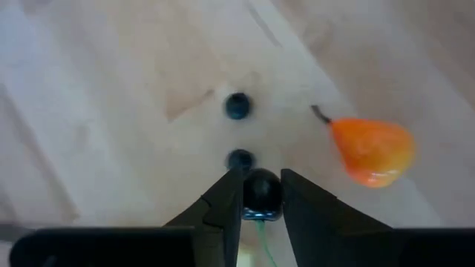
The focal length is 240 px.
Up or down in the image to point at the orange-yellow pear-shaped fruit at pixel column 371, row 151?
up
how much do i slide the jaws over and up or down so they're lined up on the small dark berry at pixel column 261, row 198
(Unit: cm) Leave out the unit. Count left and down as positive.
[+0.0, +0.9]
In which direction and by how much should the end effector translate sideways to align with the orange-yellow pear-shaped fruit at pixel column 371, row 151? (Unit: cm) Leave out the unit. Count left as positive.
-4.6
